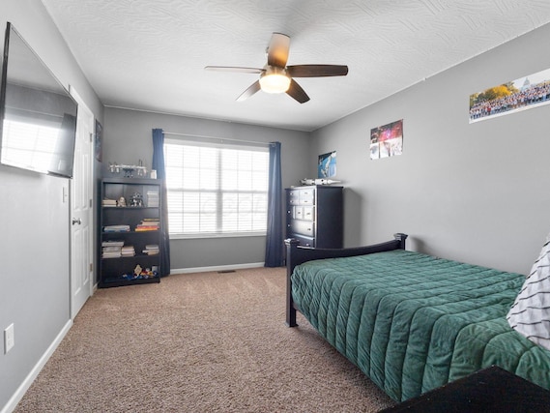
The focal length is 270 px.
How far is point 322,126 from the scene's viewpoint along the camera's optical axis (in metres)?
4.75

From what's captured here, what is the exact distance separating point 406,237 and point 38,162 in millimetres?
3274

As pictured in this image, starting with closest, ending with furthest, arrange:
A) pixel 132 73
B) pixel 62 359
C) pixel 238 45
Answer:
pixel 62 359 < pixel 238 45 < pixel 132 73

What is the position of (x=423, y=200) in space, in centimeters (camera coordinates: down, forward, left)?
(-6, 299, -159)

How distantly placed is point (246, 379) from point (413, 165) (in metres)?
2.71

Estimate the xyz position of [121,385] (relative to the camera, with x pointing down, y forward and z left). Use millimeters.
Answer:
(1118, 1649, 964)

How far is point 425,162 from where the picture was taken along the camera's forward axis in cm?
298

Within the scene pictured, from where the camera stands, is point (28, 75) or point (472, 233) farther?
point (472, 233)

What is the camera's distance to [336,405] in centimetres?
154

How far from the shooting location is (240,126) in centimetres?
454

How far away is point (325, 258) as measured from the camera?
8.39 ft

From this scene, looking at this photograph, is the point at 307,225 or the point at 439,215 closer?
the point at 439,215

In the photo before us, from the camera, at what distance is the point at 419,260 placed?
255 cm

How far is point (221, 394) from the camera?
1.61m

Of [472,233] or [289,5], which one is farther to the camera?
[472,233]

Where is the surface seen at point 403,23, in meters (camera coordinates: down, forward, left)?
(-1.35, 2.05, -0.95)

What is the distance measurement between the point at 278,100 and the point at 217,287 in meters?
2.58

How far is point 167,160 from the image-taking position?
4.14 m

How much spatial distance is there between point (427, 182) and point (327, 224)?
1.46 m

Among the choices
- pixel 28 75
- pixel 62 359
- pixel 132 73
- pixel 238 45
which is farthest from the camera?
pixel 132 73

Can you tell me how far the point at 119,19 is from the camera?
1952mm

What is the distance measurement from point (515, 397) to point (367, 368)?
110 cm

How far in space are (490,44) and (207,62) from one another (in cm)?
244
